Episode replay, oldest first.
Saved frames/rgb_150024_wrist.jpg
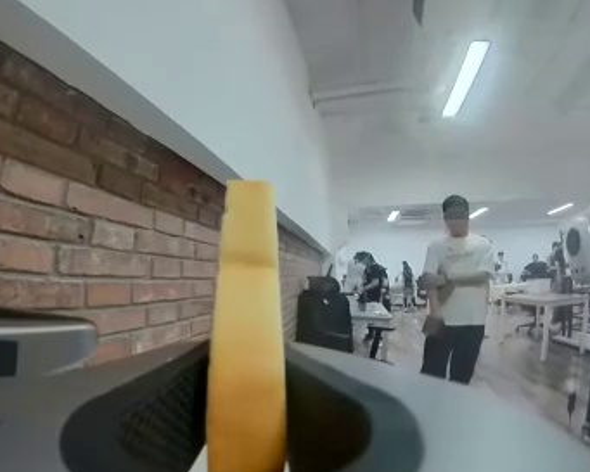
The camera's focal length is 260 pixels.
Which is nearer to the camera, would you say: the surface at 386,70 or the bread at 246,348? bread at 246,348
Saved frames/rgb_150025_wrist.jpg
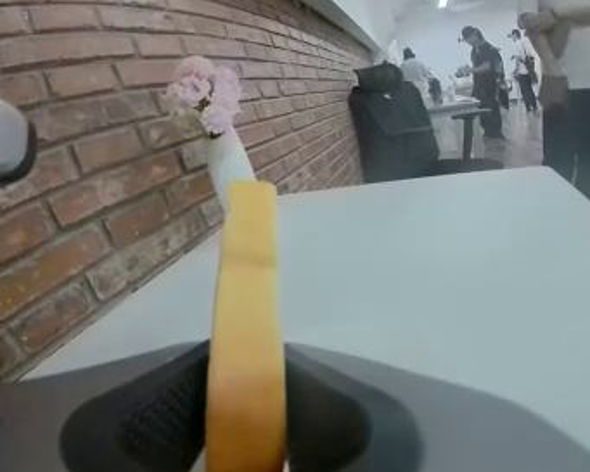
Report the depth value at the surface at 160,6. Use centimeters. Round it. 36
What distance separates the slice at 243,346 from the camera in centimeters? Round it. 8
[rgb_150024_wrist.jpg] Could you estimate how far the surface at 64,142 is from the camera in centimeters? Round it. 33
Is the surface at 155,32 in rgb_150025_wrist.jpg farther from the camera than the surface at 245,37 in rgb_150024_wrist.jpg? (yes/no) No.
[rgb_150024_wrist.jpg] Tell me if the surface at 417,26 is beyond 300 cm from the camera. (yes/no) No.
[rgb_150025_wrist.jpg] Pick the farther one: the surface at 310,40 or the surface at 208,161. surface at 310,40
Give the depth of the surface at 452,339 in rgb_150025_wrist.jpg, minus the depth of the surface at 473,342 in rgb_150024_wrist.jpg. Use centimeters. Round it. -128
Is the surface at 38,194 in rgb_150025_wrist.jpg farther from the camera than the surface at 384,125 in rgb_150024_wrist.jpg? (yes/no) No.
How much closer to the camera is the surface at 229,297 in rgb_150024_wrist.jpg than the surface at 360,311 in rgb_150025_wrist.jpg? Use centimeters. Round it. 14
